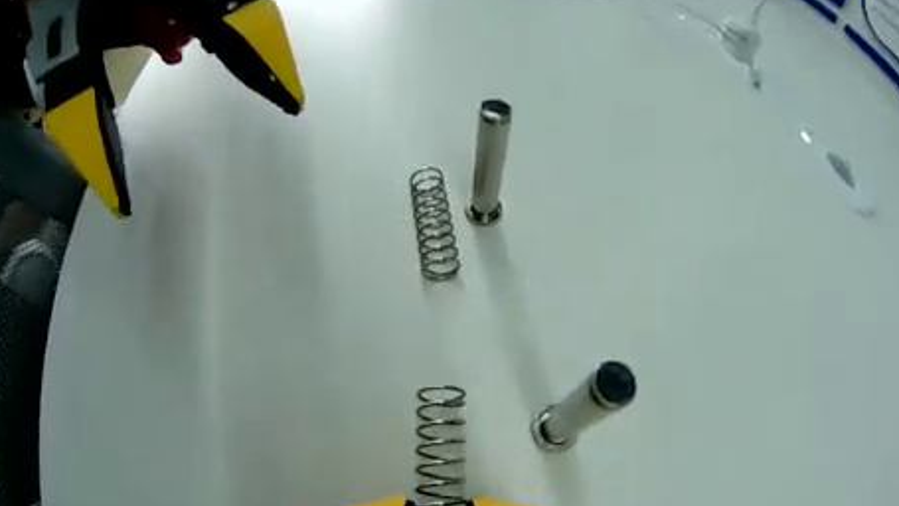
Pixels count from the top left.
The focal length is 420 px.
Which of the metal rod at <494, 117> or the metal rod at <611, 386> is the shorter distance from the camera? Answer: The metal rod at <611, 386>
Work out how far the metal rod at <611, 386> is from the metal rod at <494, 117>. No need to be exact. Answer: Around 10 cm
